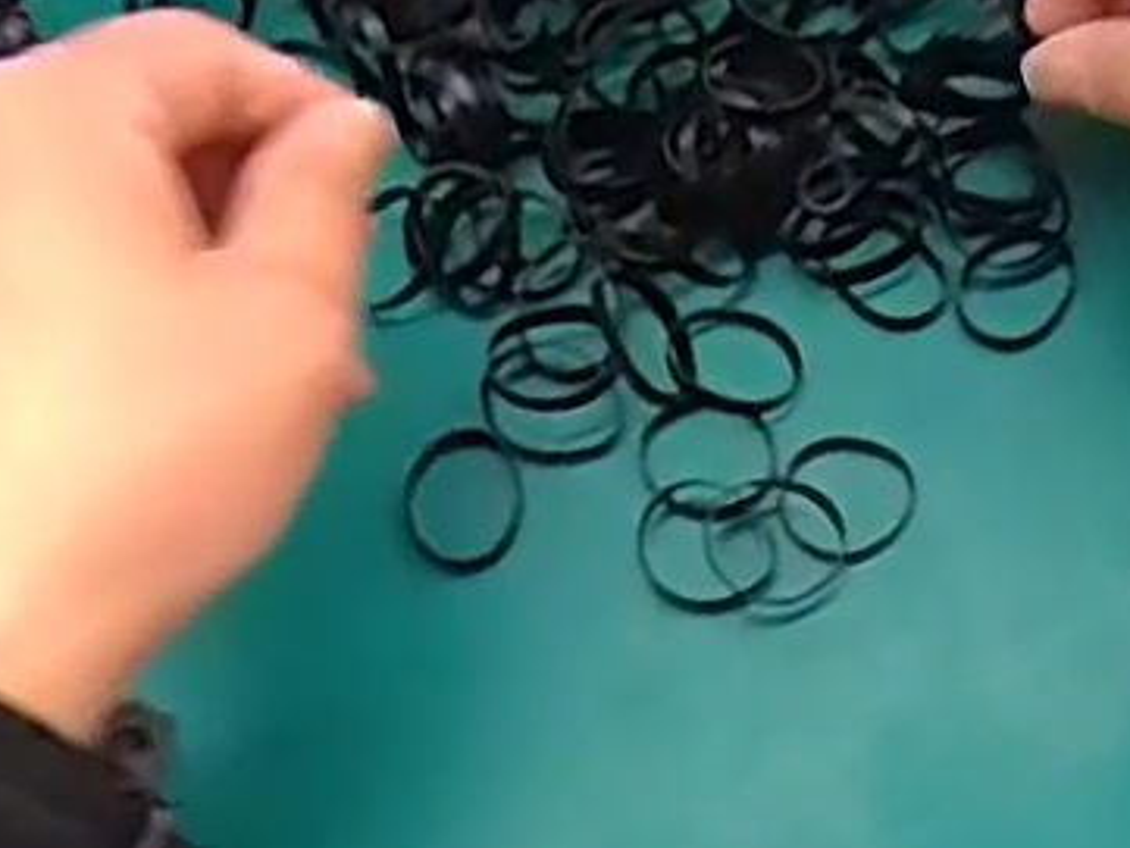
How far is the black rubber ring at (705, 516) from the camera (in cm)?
37.5
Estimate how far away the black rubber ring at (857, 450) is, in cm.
37.7
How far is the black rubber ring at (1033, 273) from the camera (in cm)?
39.5
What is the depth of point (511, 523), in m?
0.375
